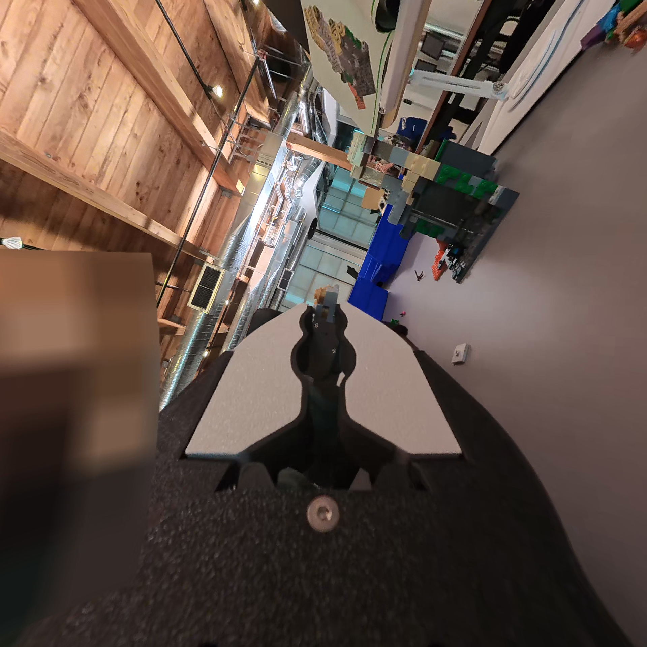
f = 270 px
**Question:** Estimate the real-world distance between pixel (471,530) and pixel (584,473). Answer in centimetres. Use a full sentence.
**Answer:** The segment joining pixel (471,530) and pixel (584,473) has a length of 9.4 centimetres.

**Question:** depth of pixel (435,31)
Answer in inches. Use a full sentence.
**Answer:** From the lens, pixel (435,31) is about 149.7 inches away.

